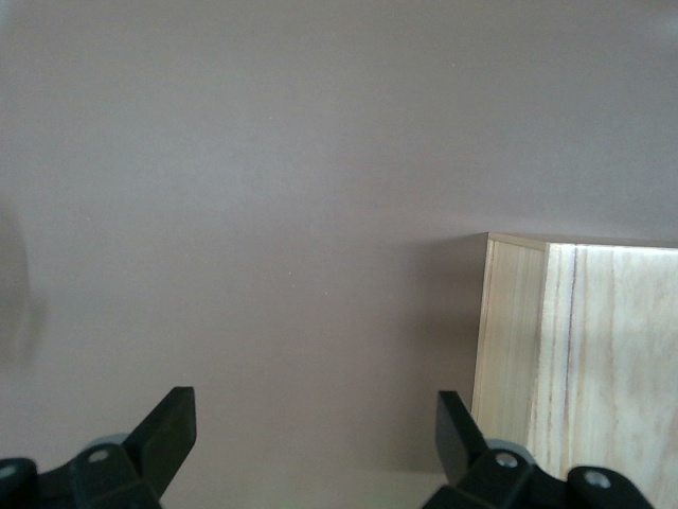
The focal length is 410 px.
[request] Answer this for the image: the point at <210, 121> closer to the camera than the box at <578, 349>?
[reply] no
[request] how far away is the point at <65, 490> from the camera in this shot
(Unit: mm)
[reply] Roughly 98 mm from the viewpoint.
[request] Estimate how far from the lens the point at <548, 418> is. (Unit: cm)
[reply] It's about 45.1 cm away.
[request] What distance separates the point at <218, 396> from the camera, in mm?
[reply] 684 mm or so.
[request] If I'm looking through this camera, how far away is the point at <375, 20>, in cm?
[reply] I'd estimate 60.9 cm.
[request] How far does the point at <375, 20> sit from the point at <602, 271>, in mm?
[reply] That's roughly 468 mm.
